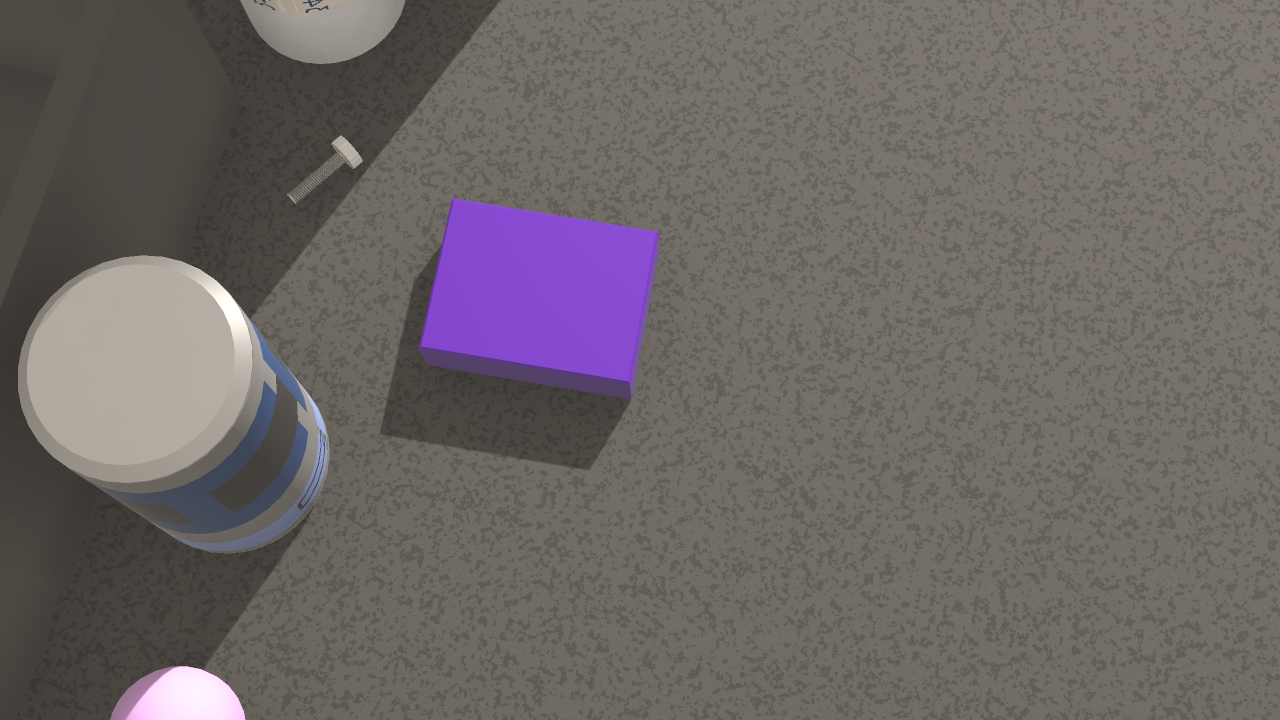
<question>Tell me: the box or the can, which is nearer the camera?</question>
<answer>the can</answer>
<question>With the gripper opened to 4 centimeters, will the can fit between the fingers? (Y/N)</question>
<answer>N</answer>
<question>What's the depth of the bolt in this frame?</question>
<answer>63.5 centimeters</answer>
